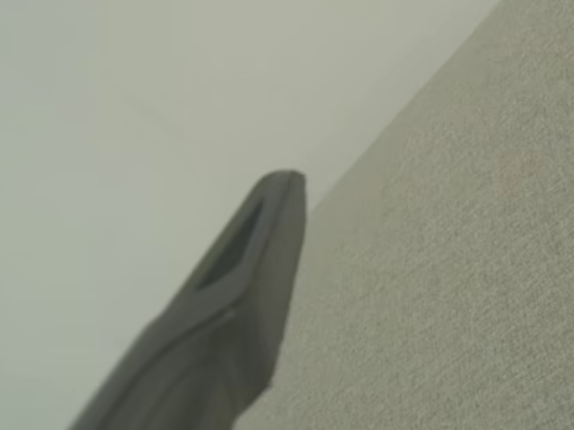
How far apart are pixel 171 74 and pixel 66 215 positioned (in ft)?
0.713

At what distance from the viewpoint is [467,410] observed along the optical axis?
0.811 ft

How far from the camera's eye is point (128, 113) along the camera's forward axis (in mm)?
713

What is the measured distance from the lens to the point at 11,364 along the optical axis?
0.989 m

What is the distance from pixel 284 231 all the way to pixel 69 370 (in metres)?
0.932

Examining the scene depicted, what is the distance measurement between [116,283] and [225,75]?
31.0cm

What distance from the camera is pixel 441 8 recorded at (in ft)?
1.900

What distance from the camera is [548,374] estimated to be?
21.6 centimetres

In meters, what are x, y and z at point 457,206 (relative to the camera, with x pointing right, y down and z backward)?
(0.076, -0.004, -0.317)

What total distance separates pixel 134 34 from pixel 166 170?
0.477 ft

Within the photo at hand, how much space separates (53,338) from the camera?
3.097 ft

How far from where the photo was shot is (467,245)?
294 mm

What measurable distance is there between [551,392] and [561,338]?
0.017 m

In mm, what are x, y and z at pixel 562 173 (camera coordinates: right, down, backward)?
(101, -15, -251)

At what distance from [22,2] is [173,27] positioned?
123 millimetres

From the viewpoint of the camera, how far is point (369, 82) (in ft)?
2.098

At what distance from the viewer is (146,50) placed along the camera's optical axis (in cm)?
66.4

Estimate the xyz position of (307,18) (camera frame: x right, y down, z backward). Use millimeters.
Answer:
(17, -166, -611)
